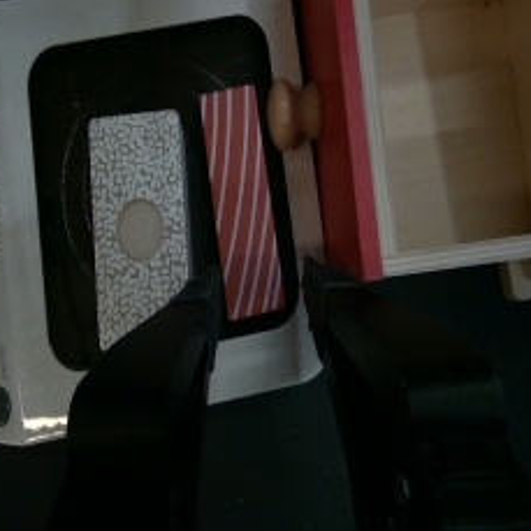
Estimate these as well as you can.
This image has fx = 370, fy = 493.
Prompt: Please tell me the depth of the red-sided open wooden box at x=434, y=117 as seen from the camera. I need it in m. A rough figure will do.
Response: Around 0.20 meters.

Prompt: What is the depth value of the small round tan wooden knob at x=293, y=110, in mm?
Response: Around 159 millimeters.

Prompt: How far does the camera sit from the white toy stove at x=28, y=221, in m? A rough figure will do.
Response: Around 0.17 meters.

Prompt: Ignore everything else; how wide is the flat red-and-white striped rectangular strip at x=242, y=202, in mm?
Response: Around 25 millimeters.

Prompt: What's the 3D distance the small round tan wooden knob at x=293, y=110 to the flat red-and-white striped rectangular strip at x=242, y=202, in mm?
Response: Around 38 millimeters.

